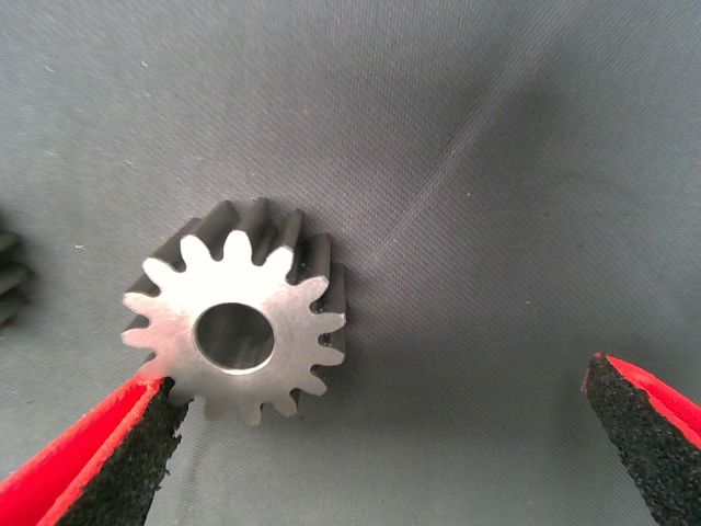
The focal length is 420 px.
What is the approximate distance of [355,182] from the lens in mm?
91

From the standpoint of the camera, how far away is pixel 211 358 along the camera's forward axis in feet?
0.264

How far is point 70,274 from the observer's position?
0.097 meters

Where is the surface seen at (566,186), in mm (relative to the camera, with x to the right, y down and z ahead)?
(47, -19, 94)

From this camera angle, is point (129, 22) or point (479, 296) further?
point (479, 296)

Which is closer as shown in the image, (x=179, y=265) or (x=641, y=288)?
(x=179, y=265)

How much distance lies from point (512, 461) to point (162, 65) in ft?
0.446

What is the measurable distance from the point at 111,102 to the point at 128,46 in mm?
11

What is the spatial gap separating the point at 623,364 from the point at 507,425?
0.134 ft

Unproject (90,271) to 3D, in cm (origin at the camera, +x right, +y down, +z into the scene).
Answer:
(-6.1, 0.0, 9.7)

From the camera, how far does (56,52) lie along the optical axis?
80mm

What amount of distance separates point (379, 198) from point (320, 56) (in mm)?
31

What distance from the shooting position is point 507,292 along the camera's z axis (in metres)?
0.103

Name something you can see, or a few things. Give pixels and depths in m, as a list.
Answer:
- planetary gear (236, 329): 0.091 m

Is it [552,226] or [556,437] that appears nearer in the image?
[552,226]

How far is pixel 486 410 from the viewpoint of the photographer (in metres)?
0.117

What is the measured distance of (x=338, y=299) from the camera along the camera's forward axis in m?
0.083

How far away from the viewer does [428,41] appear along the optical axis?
0.081 metres
